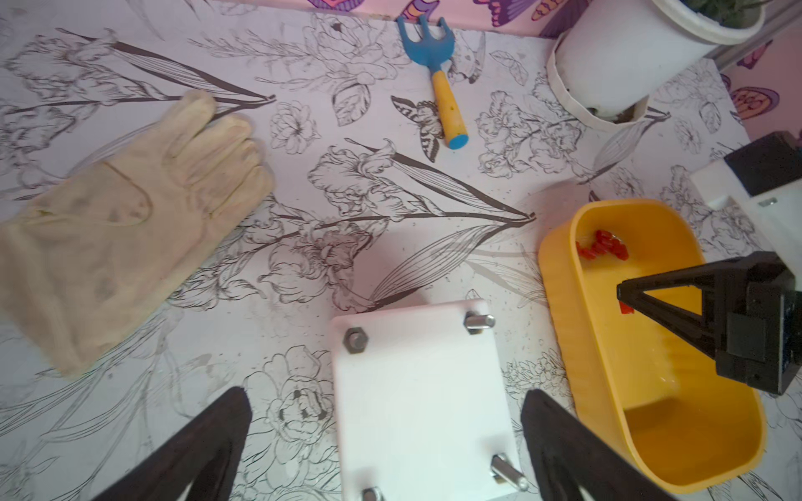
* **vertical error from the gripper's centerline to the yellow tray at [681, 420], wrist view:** Down 210 mm.
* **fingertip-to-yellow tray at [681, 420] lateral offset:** Right 322 mm.
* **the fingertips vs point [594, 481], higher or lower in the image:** Higher.
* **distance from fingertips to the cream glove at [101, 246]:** 299 mm.
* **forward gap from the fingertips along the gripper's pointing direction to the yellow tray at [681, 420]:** 131 mm.
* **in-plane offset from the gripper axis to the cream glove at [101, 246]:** Left 252 mm, down 24 mm.
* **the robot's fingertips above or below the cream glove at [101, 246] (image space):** Below.
